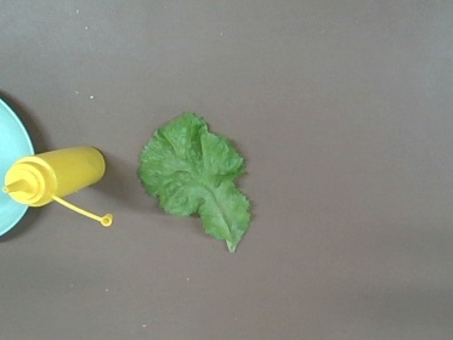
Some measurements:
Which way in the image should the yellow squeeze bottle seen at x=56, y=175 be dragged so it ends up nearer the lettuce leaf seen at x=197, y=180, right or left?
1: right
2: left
1: right
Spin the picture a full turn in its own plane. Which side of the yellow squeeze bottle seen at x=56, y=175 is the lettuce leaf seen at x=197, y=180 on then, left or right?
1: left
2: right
2: right
